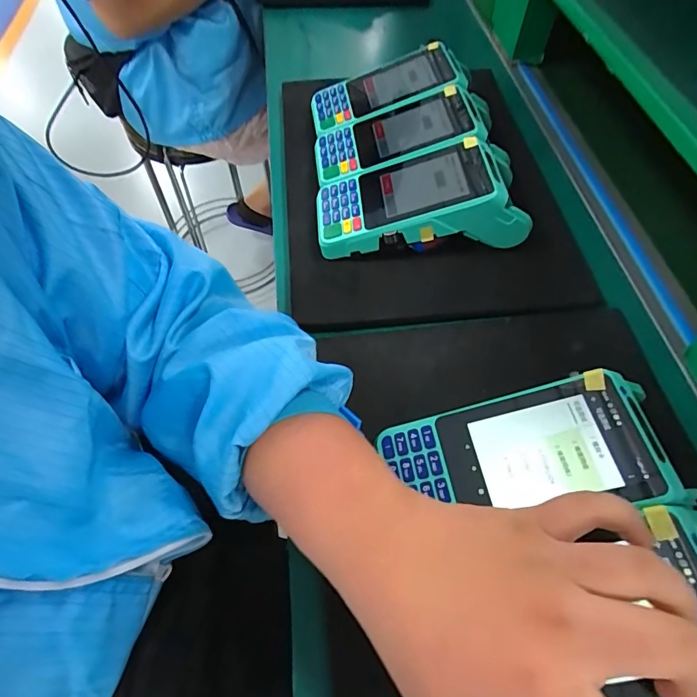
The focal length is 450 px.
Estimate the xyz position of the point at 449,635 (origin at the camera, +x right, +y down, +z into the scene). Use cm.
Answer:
(3.7, 10.5, 16.3)

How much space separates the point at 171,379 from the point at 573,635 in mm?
206

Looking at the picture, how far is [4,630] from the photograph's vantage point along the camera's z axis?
16.6cm

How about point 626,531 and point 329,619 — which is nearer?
point 626,531

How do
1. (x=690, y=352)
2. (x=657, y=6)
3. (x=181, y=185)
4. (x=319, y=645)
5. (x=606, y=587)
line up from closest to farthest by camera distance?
(x=606, y=587), (x=319, y=645), (x=690, y=352), (x=657, y=6), (x=181, y=185)

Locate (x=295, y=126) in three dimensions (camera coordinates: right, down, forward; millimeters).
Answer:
(-56, -238, 479)

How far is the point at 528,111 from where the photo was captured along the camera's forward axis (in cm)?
50.0

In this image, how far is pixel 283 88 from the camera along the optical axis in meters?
0.521

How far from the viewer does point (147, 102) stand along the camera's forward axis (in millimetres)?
795

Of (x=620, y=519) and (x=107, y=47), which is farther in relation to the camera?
(x=107, y=47)

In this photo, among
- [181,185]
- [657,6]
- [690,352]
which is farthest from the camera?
[181,185]

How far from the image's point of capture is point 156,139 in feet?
2.805

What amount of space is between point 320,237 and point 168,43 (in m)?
0.597

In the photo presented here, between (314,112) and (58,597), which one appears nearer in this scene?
(58,597)

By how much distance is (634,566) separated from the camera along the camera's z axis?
0.532ft

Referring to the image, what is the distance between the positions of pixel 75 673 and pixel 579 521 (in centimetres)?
21.6

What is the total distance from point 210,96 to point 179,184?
0.288m

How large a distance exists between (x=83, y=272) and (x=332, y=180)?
0.241m

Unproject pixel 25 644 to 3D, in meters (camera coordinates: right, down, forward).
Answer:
(-0.123, 0.113, 0.171)

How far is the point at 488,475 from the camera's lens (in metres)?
0.250

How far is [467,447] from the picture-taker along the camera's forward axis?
0.259m

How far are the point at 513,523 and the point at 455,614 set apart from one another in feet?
0.154

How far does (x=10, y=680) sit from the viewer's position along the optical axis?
0.544 ft
